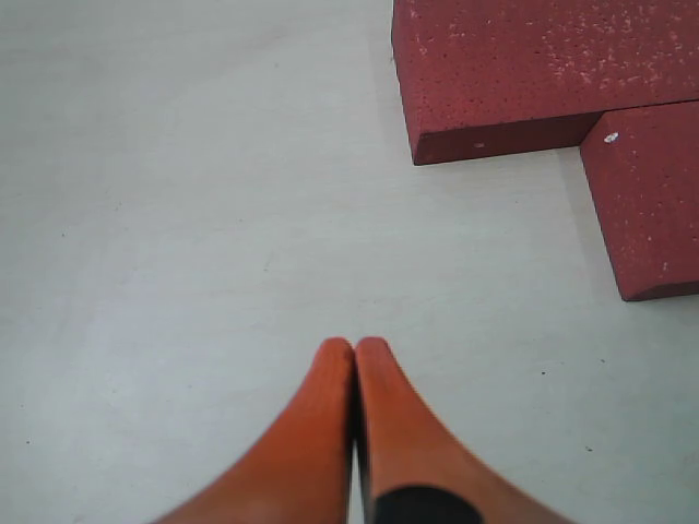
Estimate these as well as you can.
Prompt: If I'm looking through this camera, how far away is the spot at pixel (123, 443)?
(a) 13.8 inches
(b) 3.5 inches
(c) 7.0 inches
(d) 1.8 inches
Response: a

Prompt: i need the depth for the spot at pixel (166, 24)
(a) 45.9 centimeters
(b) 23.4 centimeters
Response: a

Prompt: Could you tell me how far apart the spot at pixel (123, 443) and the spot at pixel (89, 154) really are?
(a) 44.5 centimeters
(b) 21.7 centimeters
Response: b

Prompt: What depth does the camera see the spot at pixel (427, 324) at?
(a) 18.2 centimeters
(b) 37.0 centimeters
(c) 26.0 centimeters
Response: b

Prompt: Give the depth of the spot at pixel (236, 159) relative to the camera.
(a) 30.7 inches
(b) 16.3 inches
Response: b

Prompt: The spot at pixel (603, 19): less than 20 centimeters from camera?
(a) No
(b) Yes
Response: a

